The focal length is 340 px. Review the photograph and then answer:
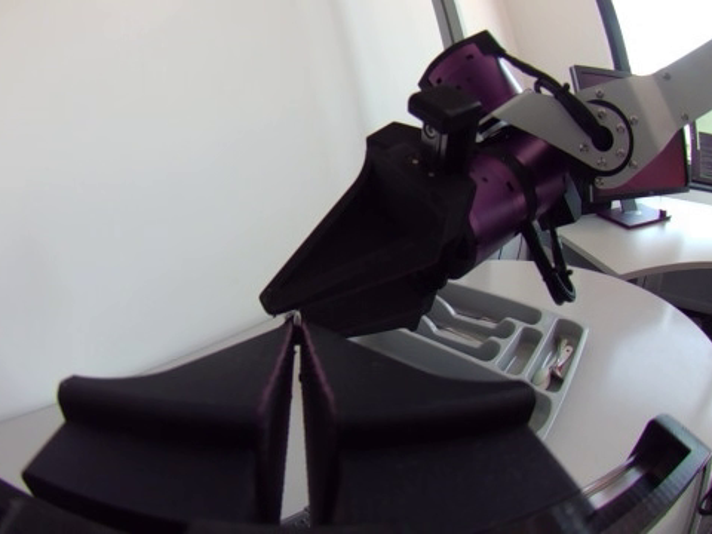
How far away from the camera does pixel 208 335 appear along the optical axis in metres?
0.667

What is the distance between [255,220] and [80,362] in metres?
0.487

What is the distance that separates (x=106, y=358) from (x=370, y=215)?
2.128 feet

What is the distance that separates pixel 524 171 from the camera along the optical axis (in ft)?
0.562

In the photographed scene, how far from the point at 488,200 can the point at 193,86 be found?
24.70 inches

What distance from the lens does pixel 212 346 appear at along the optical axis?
25.90 inches

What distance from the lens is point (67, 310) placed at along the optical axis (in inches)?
17.72

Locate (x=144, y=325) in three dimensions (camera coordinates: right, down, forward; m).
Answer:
(-0.412, 0.125, 0.566)

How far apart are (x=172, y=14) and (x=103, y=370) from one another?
2.478 feet

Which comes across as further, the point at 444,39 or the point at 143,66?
the point at 444,39

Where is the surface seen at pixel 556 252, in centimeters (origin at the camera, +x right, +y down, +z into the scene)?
(13.4, -0.6, 19.4)

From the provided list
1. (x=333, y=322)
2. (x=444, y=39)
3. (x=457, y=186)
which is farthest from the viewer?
(x=444, y=39)

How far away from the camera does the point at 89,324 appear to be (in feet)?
1.593

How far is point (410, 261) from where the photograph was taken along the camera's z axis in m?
0.137

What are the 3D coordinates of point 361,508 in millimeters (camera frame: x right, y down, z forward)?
(2, 27, 31)

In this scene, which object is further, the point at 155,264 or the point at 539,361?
the point at 155,264

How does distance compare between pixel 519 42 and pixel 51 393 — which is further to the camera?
pixel 519 42

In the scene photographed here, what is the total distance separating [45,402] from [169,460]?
75.2cm

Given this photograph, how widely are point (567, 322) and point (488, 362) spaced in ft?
0.643

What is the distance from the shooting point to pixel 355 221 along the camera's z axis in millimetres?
149

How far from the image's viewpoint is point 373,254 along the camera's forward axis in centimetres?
14.0

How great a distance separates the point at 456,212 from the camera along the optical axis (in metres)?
0.132

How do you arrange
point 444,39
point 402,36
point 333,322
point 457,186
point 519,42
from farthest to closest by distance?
point 519,42, point 402,36, point 444,39, point 333,322, point 457,186
